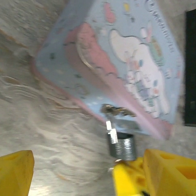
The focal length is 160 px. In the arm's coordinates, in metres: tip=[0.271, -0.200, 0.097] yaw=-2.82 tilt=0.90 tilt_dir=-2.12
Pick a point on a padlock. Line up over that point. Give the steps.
Padlock: pixel (121, 145)
Where the gripper would land: (27, 139)
Error right in the picture ≈ 0.081 m
Error up in the picture ≈ -0.009 m
Picture right, in the arm's axes = (cos(yaw), sin(yaw)) = (cos(-2.82), sin(-2.82)) = (-0.949, -0.316)
Picture up, in the arm's axes = (-sin(yaw), cos(yaw)) = (0.316, -0.949)
Move = error right * picture right + error up * picture up = 0.081 * (-0.949, -0.316) + (-0.009) * (0.316, -0.949) = (-0.080, -0.017) m
New position = tip + move = (0.271, -0.200) + (-0.080, -0.017) = (0.191, -0.217) m
Distance to move = sqrt((-0.080)^2 + (-0.017)^2) = 0.082 m
Lined up already (within 0.02 m)? 0.082 >= 0.02, so no
